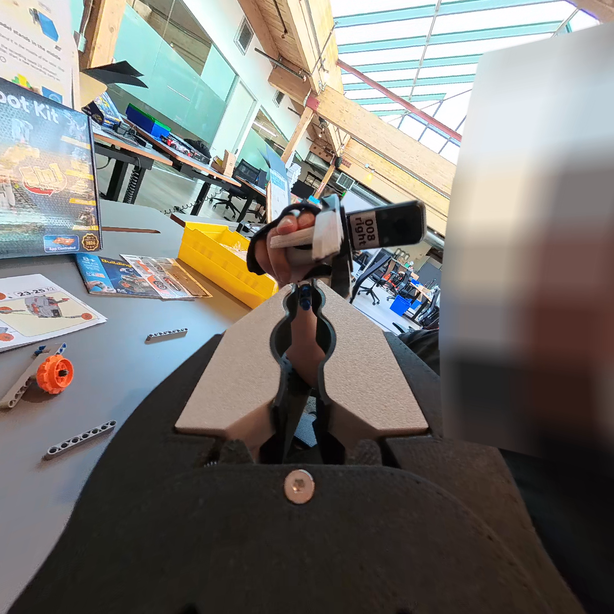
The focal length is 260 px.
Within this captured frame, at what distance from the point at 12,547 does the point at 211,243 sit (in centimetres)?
57.5

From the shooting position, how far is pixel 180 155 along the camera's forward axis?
2.25 m

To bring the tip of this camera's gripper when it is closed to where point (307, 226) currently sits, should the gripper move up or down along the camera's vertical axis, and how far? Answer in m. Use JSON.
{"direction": "up", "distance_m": 0.057}

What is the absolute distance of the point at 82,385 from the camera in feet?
0.97

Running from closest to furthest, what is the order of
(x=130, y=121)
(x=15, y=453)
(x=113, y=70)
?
(x=15, y=453), (x=113, y=70), (x=130, y=121)

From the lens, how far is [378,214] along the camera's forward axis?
280 millimetres

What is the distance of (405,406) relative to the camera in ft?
0.23

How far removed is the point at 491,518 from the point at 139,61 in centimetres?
582.2

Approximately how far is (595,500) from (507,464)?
50 mm

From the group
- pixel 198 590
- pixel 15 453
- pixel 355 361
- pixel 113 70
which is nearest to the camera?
pixel 198 590

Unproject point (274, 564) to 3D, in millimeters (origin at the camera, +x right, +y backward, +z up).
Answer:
(-5, -41, -41)

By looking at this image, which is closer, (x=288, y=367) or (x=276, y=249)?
(x=276, y=249)

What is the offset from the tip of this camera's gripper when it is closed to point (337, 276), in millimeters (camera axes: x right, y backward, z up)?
(28, -72, 13)

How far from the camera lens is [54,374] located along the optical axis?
26.0 cm

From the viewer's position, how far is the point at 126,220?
72.0cm

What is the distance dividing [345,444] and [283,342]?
0.144 ft

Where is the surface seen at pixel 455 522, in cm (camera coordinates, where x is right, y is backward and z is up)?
(2.6, -4.5, -3.8)

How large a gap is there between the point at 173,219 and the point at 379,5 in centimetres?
638.0

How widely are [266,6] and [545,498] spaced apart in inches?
283.75

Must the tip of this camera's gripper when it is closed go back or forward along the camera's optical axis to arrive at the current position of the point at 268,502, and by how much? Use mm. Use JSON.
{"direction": "back", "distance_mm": 105}

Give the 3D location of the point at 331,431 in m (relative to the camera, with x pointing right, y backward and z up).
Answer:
(0.007, -0.077, -0.037)

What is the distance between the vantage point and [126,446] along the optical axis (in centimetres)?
6.1

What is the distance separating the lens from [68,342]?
328mm

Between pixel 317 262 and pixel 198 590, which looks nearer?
pixel 198 590

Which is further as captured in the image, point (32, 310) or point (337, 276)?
point (32, 310)

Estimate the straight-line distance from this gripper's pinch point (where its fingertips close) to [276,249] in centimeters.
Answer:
11.1

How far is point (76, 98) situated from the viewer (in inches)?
18.43
